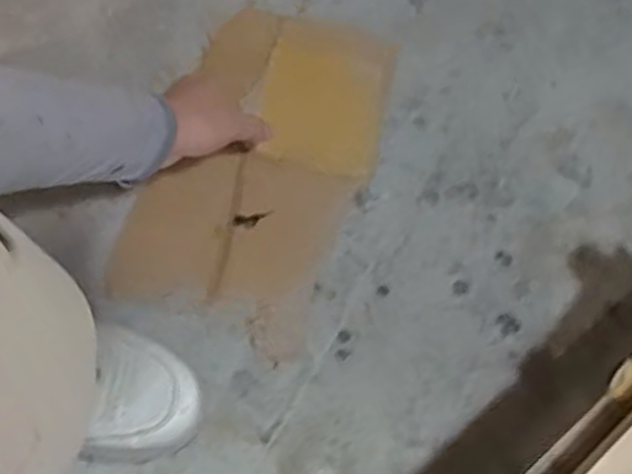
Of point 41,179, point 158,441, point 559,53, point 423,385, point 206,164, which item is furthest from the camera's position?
point 559,53

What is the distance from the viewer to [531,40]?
75.1 cm

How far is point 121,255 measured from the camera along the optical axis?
62.1 centimetres

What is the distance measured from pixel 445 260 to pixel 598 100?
0.761 feet

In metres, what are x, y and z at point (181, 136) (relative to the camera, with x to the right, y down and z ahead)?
(-0.088, -0.066, 0.500)

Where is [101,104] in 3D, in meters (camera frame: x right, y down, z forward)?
(-0.118, -0.073, 0.418)

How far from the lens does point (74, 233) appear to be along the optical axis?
24.63 inches

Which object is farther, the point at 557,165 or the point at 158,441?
the point at 557,165

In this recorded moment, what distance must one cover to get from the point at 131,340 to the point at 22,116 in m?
0.225

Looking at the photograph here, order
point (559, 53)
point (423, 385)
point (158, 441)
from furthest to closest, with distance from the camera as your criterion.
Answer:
1. point (559, 53)
2. point (423, 385)
3. point (158, 441)

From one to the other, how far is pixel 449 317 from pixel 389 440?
0.114m

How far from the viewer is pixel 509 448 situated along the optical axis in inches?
22.37

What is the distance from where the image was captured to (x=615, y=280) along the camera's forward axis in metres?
0.649

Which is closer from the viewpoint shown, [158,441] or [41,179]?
[41,179]

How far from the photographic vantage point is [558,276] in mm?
646

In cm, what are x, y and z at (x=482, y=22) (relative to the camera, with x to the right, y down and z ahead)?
(16.2, -20.8, 75.4)

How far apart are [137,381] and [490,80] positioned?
0.428 metres

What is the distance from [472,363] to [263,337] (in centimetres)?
16.8

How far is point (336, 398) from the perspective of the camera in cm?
58.7

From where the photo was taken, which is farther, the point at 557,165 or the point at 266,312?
the point at 557,165

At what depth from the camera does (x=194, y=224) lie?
63.3cm

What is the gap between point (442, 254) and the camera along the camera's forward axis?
0.647 m

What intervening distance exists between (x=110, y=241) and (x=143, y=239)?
0.028m
